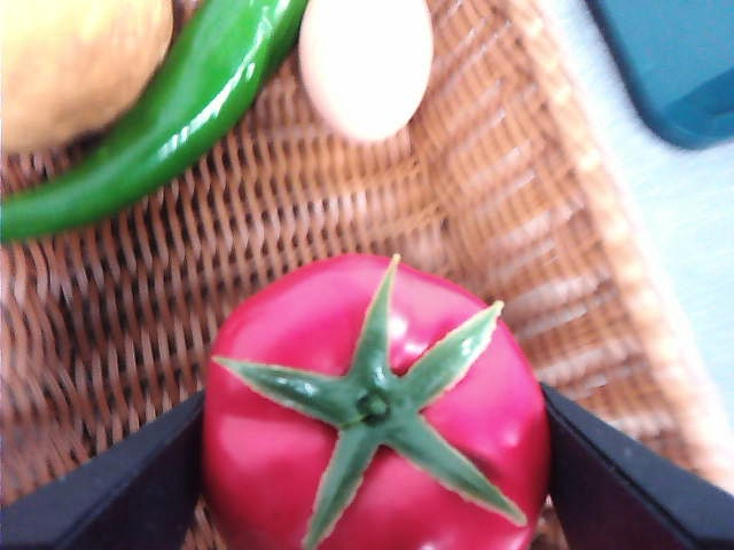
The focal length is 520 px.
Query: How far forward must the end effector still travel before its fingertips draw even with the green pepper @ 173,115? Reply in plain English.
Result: Looking down the gripper's axis, the fingertips are behind the green pepper @ 173,115 by 6.5 centimeters.
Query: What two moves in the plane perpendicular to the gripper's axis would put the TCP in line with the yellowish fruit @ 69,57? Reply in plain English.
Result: The in-plane displacement from the gripper axis to the yellowish fruit @ 69,57 amounts to 7.7 centimeters to the left and 7.6 centimeters up.
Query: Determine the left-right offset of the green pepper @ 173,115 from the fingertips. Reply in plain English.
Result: Compared with the fingertips, the green pepper @ 173,115 sits off to the side by 6.4 centimeters to the left.
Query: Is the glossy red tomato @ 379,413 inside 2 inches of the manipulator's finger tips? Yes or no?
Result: yes
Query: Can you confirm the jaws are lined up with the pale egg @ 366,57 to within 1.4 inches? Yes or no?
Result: no
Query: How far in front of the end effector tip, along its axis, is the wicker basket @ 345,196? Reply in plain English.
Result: Looking down the gripper's axis, the fingertips are behind the wicker basket @ 345,196 by 8.2 centimeters.
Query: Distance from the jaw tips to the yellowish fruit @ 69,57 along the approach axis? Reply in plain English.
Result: The gripper's remaining advance to be level with the yellowish fruit @ 69,57 is 3.6 centimeters.
